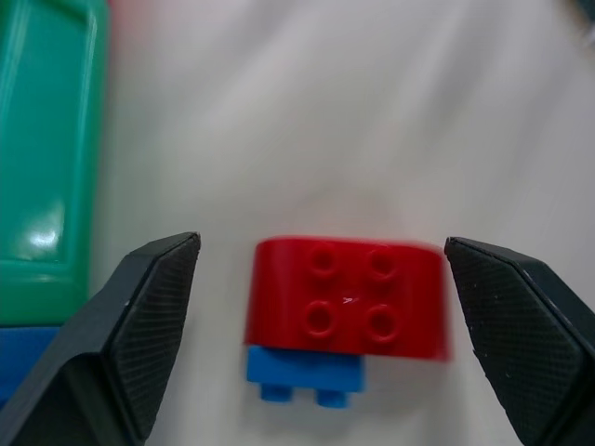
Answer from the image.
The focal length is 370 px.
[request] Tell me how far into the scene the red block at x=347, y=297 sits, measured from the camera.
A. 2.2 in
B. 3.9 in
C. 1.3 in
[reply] B.
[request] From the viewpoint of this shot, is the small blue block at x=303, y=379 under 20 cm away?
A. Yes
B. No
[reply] A.
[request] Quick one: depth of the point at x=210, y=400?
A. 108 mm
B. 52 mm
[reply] A.
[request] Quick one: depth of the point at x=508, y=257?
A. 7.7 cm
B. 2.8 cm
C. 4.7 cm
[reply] A.
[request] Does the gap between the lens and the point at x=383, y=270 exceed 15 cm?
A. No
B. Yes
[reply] A.
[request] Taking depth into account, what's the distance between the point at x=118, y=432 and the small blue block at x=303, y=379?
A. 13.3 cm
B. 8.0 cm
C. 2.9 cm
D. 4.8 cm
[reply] D.
